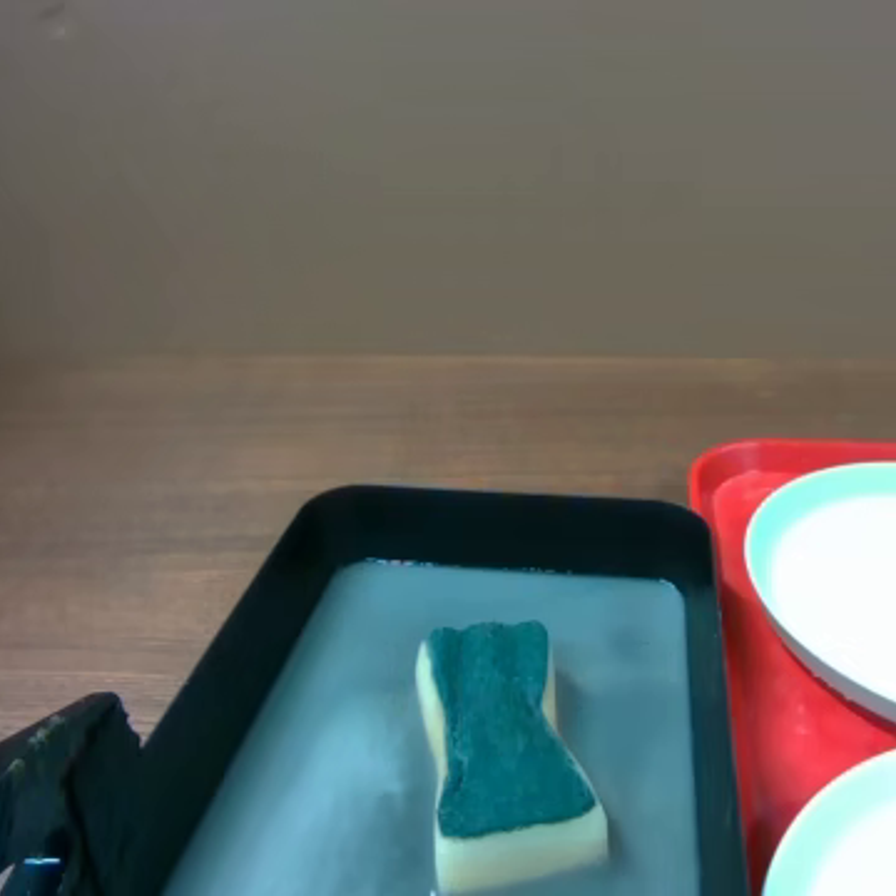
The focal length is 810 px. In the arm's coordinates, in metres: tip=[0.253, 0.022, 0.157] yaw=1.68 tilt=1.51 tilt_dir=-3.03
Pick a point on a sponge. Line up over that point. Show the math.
Sponge: at (523, 825)
Going straight down, the gripper lands: below the image
Gap right in the image ≈ -0.007 m
Gap up in the image ≈ 0.089 m
Image right, in the arm's axes = (cos(yaw), sin(yaw)) = (cos(1.68), sin(1.68)) = (-0.109, 0.994)
Image up, in the arm's axes = (-sin(yaw), cos(yaw)) = (-0.994, -0.109)
Move = gap right × image right + gap up × image up = -0.007 × (-0.109, 0.994) + 0.089 × (-0.994, -0.109) = (-0.088, -0.017) m
Target = tip + move = (0.253, 0.022) + (-0.088, -0.017) = (0.165, 0.005) m
Length of the move = √((-0.088)² + (-0.017)²) = 0.090 m
Lined up to begin with (within 0.02 m)? 0.090 ≥ 0.02, so no
